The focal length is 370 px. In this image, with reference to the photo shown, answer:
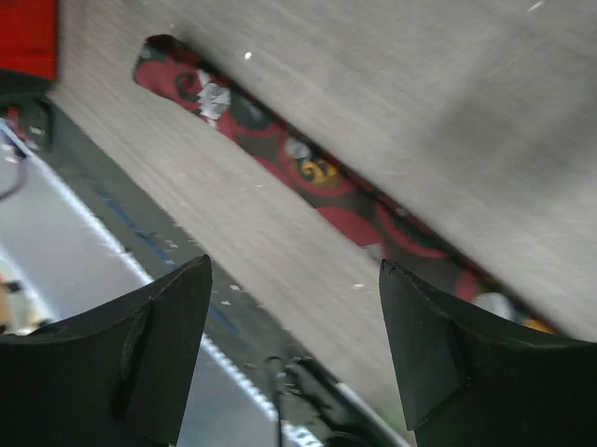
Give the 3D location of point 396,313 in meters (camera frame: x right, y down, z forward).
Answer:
(0.033, 0.031, 0.124)

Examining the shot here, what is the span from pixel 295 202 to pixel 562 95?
0.578 feet

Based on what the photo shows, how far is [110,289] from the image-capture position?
0.558 m

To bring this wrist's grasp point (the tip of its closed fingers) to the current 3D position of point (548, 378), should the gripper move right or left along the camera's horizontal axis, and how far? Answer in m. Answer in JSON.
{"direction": "right", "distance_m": 0.038}

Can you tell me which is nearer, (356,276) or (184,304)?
(184,304)

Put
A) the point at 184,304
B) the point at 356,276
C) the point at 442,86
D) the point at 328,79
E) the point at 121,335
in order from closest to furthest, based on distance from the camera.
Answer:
the point at 121,335 < the point at 184,304 < the point at 442,86 < the point at 328,79 < the point at 356,276

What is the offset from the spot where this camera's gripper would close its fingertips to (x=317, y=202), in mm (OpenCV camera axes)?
(15, -33, 110)

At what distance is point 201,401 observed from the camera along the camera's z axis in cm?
50.6

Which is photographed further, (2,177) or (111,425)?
(2,177)

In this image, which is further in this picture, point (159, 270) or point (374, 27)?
point (159, 270)

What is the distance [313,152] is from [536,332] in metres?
0.192

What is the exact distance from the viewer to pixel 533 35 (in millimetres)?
166

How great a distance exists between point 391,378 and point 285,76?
0.242m

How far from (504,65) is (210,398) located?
492mm

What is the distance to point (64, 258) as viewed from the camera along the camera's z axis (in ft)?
2.081

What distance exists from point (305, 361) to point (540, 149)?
260 millimetres

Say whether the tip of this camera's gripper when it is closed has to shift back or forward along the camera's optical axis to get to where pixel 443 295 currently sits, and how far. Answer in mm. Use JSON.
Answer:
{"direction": "back", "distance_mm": 47}

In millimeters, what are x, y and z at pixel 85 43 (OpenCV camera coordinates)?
(-223, -187, 375)

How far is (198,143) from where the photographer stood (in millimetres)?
326

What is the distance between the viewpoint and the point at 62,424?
0.063 meters

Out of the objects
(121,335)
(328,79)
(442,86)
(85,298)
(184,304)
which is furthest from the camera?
(85,298)

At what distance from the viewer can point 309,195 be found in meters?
0.262

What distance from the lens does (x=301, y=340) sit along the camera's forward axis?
336 millimetres

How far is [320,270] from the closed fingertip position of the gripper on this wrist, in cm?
14.6

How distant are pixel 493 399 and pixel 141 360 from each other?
0.075m

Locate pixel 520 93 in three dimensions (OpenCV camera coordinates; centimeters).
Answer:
(10.8, -6.3, 17.6)

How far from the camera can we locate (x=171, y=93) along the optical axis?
0.963ft
